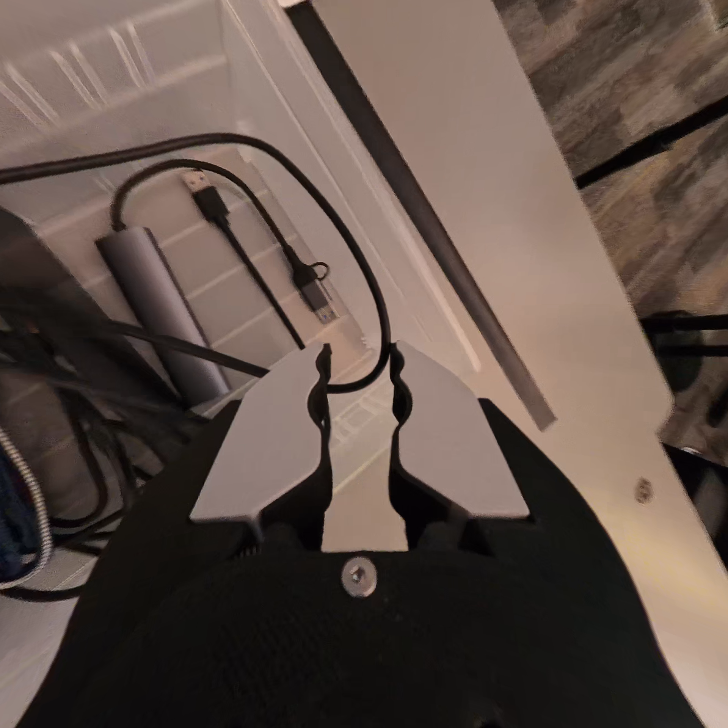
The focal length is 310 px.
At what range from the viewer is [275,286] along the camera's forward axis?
21.9 centimetres

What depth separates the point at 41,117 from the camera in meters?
0.132

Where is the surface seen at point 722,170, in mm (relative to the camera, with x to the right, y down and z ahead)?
(1809, -977, 1539)

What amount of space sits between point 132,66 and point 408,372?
18.2cm

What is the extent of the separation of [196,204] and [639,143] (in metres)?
0.749

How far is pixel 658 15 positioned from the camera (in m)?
1.347

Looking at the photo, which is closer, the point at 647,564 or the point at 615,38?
the point at 647,564

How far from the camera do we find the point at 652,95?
4.446 feet

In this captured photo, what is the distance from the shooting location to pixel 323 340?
9.15 inches

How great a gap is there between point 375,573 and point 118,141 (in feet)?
0.762

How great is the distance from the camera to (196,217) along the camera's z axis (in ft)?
0.660

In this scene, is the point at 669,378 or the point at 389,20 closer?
the point at 389,20

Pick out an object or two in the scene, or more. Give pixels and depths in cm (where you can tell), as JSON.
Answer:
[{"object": "black cable", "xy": [378, 307]}, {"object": "grey bar-shaped hub", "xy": [157, 299], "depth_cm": 18.1}, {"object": "clear plastic bin", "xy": [276, 102]}]

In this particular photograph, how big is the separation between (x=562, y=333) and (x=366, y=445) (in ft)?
0.871

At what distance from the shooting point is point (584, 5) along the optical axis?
3.982 feet

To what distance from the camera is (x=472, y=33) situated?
0.850 feet

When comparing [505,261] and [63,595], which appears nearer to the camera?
[63,595]

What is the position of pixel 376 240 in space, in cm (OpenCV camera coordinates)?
(0.6, -6.2, 15.5)
